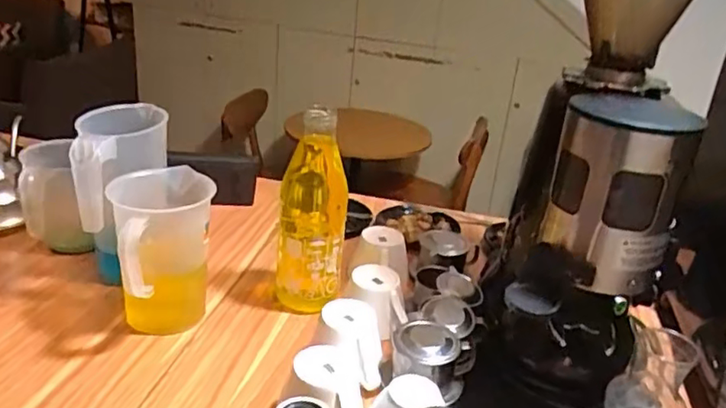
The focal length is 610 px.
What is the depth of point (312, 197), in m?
0.727
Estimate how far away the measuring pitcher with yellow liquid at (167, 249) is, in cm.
73.3
